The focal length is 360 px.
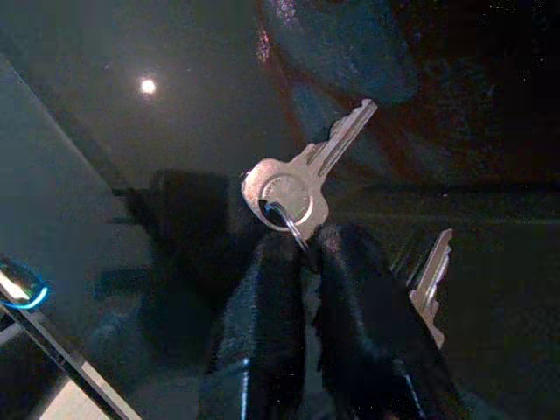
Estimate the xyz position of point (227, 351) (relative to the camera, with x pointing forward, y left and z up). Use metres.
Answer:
(0.060, 0.009, -0.025)

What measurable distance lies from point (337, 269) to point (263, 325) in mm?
22

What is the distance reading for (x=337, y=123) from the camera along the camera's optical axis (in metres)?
0.127

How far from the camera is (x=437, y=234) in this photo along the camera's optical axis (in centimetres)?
13.0

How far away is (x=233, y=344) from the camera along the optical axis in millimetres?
61

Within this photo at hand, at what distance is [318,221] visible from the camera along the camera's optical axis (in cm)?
10.2

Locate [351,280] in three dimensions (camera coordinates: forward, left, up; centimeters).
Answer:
(7.2, -1.5, -1.5)

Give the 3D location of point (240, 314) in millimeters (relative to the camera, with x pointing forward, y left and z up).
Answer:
(65, 7, -20)

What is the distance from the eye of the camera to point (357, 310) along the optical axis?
0.211ft

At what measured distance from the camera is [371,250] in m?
0.082

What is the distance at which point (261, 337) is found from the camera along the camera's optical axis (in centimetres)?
6.1

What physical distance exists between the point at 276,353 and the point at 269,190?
0.057m

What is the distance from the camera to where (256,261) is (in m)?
0.078

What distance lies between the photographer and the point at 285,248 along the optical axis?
88 millimetres
